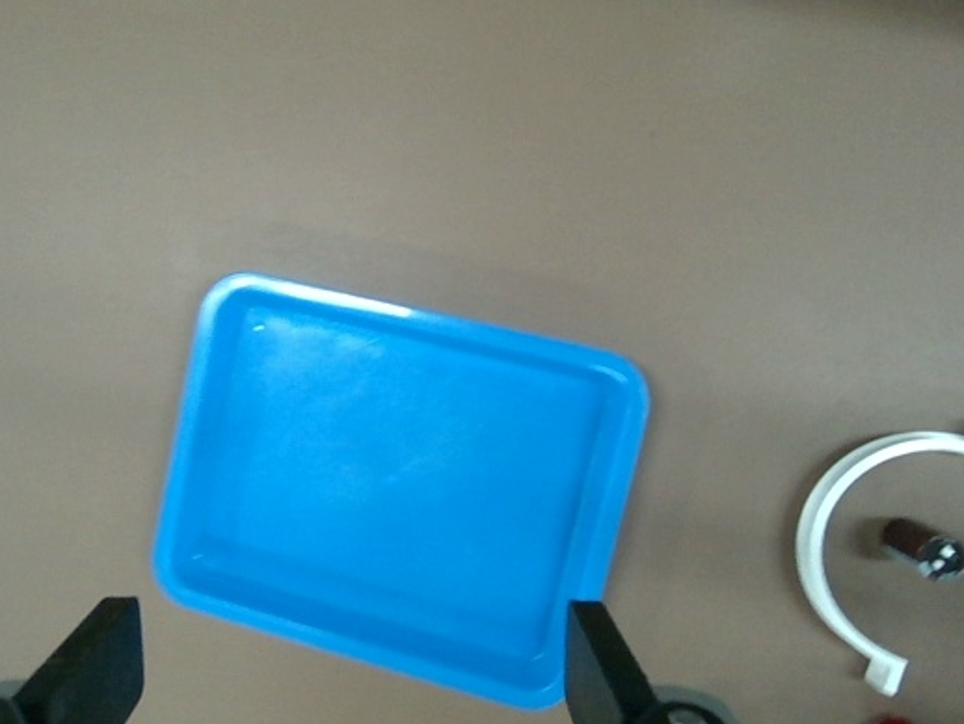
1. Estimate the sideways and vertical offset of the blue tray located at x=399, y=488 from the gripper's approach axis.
1.0 cm to the right / 6.5 cm down
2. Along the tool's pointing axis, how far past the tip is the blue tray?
about 38.7 cm
